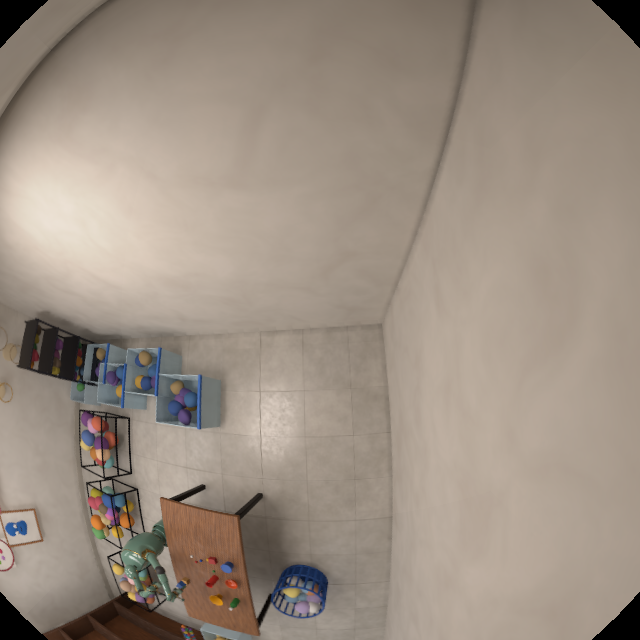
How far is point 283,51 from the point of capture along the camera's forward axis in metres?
0.420

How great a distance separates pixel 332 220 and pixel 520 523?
141.9 centimetres

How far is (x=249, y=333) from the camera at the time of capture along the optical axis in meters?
2.914

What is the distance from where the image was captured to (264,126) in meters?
0.681

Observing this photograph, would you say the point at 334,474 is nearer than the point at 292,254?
No

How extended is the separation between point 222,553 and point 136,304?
96.40 inches

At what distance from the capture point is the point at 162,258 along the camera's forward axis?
1372mm

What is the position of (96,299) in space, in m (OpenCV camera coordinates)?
(-2.191, -0.201, 1.792)

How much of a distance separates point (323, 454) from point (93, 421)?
295.1 centimetres

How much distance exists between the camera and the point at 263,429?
2.533 metres

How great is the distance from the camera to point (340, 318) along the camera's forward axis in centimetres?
258.7

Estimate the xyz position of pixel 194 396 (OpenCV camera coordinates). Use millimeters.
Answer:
(-1353, 825, 2412)

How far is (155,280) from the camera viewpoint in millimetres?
1618

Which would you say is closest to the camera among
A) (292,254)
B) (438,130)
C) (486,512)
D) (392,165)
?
(486,512)

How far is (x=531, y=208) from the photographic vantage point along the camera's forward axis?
0.398 meters

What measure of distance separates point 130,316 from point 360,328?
2.618 m

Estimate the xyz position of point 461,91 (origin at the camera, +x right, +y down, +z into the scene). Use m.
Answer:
(0.462, -0.746, 0.488)

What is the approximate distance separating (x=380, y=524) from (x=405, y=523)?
734mm

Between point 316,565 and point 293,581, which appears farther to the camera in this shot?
point 316,565

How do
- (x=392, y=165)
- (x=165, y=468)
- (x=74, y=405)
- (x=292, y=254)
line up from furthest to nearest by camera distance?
(x=74, y=405) > (x=165, y=468) > (x=292, y=254) > (x=392, y=165)

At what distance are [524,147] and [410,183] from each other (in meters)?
0.636

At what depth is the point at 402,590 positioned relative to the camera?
121.8cm

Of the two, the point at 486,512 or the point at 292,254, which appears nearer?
the point at 486,512
